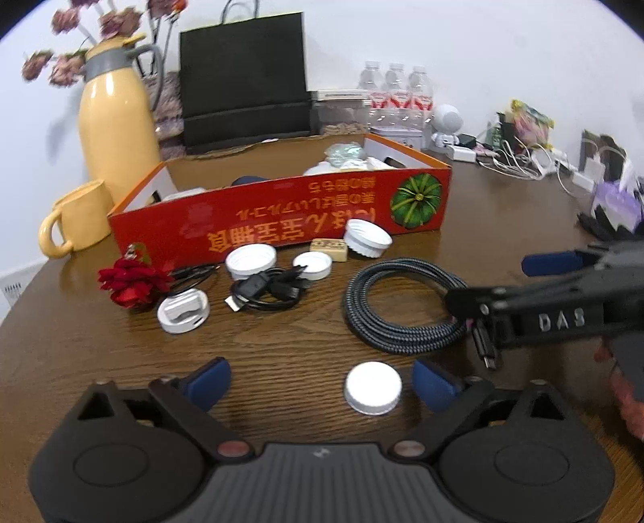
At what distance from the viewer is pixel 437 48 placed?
1.757 ft

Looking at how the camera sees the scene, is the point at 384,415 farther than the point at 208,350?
No

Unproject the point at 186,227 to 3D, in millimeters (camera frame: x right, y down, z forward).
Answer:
(-115, -54, 230)

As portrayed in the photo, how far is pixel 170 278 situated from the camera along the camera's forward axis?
221 millimetres

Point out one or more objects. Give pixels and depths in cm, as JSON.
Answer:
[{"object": "wooden table", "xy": [282, 338], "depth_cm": 19.0}, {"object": "small screw cap", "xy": [373, 387], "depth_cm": 14.8}, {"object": "red flower", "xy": [131, 282], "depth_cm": 19.3}, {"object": "small tile-like block", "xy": [329, 248], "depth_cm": 25.4}, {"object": "white clip", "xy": [183, 312], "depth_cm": 18.5}, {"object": "red carton", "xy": [282, 217], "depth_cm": 25.0}]

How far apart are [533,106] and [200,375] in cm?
109.6

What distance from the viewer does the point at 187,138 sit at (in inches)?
19.83

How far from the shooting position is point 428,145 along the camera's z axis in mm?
679

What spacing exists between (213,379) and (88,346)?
15.4cm

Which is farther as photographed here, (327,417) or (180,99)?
(180,99)

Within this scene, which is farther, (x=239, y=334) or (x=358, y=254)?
(x=358, y=254)

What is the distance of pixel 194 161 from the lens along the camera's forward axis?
390mm

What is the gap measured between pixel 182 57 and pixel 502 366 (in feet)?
2.228

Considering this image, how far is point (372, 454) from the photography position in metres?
0.058

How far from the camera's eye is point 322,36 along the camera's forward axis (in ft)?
1.642

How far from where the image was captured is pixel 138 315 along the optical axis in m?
0.211

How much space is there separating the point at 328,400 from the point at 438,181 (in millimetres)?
230

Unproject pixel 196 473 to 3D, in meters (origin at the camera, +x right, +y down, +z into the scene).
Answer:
(-0.026, 0.037, 0.049)
